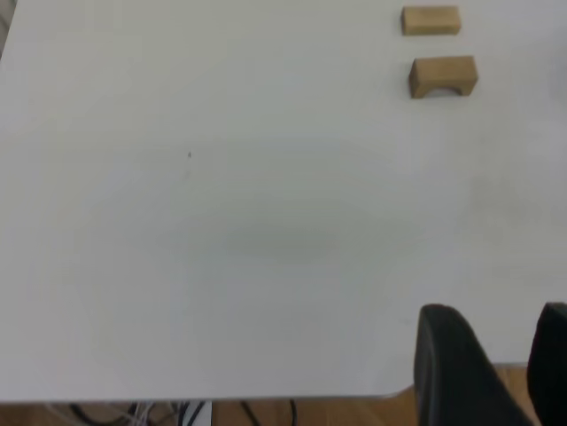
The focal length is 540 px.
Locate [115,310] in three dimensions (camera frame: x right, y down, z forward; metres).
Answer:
(-0.152, 0.079, 0.478)

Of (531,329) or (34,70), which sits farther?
(34,70)

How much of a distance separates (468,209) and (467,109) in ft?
0.371

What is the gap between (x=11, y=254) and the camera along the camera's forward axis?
19.68 inches

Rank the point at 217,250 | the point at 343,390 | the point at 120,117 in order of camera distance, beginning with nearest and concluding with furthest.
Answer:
1. the point at 343,390
2. the point at 217,250
3. the point at 120,117

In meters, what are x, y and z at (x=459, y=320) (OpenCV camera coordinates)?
(0.036, 0.022, 0.116)

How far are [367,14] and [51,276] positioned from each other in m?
0.429

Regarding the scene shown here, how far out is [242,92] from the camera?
57.2cm

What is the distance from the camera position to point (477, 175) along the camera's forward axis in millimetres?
530

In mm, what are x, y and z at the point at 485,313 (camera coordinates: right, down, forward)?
(170, 82, 474)

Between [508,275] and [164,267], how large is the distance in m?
0.309

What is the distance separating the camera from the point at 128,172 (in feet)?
1.751

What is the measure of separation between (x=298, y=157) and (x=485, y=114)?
197 millimetres

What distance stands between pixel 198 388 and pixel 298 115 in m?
0.282

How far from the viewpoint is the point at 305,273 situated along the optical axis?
1.607 feet

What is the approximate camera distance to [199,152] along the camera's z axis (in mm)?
542

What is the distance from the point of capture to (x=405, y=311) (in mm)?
476

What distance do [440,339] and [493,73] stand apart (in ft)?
1.764

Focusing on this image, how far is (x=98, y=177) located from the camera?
53.2cm

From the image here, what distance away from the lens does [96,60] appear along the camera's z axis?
0.590 metres

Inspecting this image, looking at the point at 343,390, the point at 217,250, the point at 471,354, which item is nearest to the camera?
the point at 471,354

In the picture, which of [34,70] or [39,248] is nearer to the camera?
[39,248]

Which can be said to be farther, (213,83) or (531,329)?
(213,83)
